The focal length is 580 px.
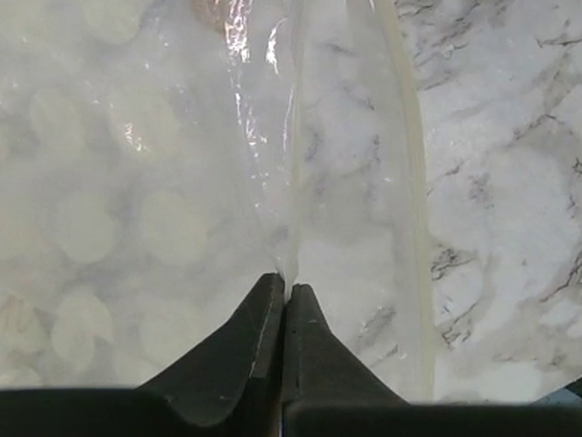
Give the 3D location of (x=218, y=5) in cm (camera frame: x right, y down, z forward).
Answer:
(-3.4, -10.2, 27.9)

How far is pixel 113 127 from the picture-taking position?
0.288 m

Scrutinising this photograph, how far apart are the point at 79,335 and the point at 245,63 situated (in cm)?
16.7

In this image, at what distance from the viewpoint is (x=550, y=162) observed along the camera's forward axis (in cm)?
31.5

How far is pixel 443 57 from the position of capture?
0.971 ft

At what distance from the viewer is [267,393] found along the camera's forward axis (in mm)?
81

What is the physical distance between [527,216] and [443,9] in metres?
0.122

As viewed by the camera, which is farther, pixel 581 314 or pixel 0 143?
pixel 581 314

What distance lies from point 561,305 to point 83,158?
278 millimetres

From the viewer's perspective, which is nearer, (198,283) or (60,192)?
(60,192)

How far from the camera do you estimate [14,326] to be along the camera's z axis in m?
0.306

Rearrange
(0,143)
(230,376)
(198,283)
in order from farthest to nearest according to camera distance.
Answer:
(198,283) → (0,143) → (230,376)

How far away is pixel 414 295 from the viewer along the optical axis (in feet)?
1.065

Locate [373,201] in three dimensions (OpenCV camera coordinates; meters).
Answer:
(0.044, -0.009, 0.309)

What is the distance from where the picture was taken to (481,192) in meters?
0.315

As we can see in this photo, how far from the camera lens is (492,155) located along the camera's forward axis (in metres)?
0.311

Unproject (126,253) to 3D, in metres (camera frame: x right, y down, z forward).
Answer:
(-0.085, 0.018, 0.305)

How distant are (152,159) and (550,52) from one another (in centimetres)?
21.4

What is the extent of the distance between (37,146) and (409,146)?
18.6 cm

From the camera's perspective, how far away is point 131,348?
31.7 centimetres

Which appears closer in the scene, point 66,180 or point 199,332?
point 66,180

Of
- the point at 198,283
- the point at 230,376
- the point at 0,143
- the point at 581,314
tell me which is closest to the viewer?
the point at 230,376

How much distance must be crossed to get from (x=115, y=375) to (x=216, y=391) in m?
0.262
